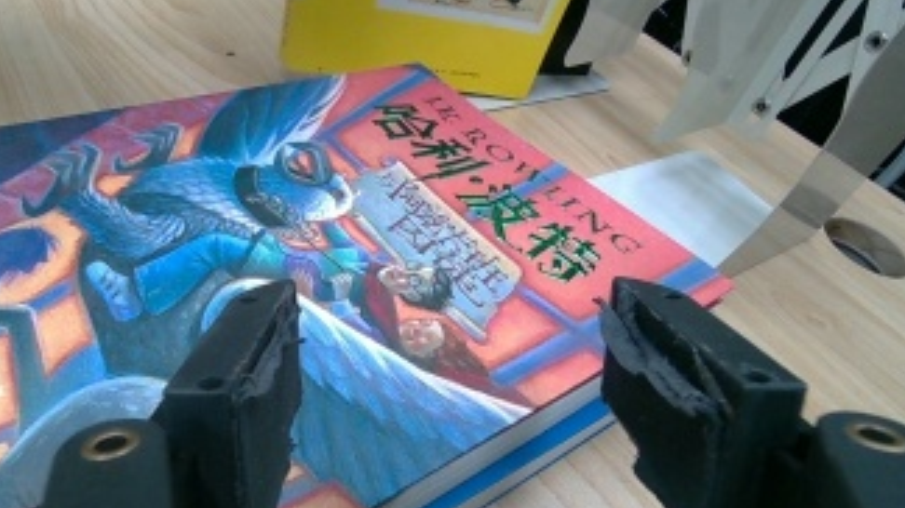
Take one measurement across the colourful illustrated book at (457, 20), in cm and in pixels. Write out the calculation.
Actual size ≈ 14.8 cm
Opposite edges: (286, 20), (557, 20)
Size in the image = 557 − 286 = 271 px
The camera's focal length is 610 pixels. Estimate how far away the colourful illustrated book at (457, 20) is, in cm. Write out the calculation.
Depth = focal length × actual size / size in the image = 610 × 14.8 / 271 = 33.3 cm
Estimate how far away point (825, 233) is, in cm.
34.9
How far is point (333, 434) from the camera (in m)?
0.14
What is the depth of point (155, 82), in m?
0.31
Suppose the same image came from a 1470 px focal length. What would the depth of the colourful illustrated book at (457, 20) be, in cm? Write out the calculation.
Depth = focal length × actual size / size in the image = 1470 × 14.8 / 271 = 80.3 cm
